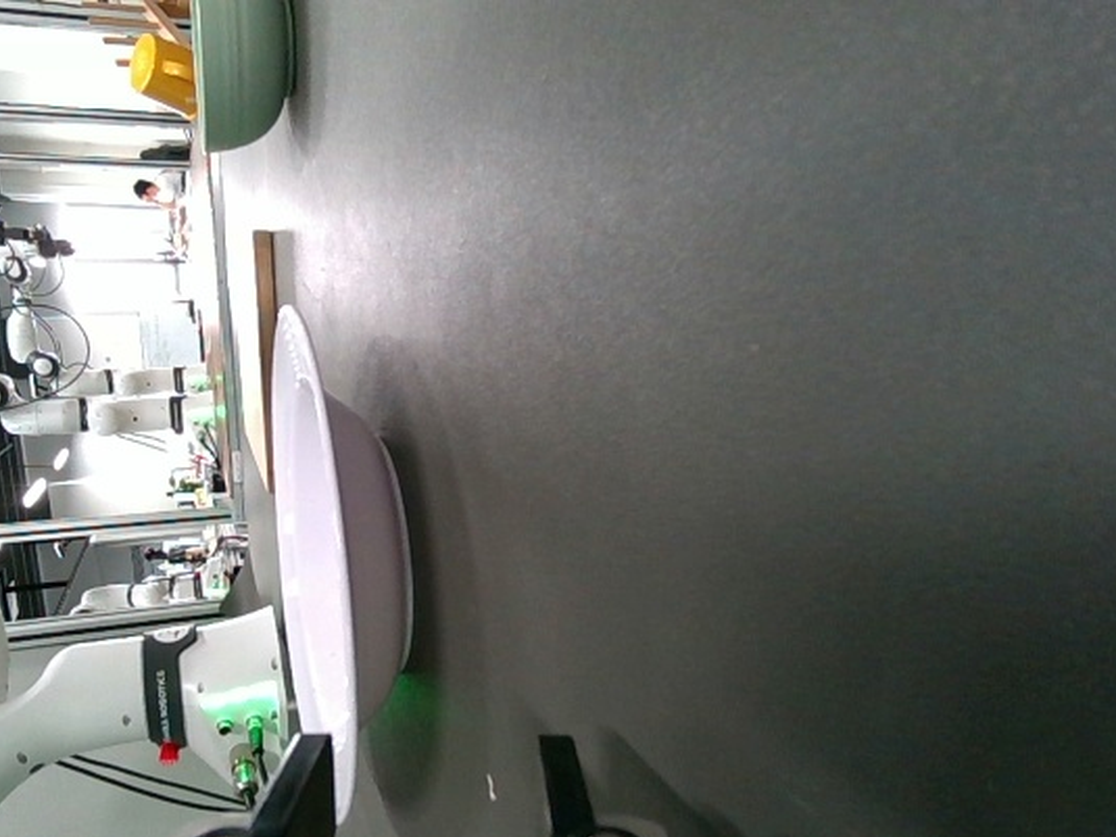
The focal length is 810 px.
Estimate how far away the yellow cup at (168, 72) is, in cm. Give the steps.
True size ≈ 6.5 cm
Opposite edges: (156, 98), (182, 46)
Size in the image = √((182 - 156)² + (98 - 46)²) = 58 px
Depth = focal length · true size / size in the image = 810 · 6.5 / 58 = 90.8 cm
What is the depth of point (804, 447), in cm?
10.5
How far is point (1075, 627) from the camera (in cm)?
7.4
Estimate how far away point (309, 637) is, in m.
0.410
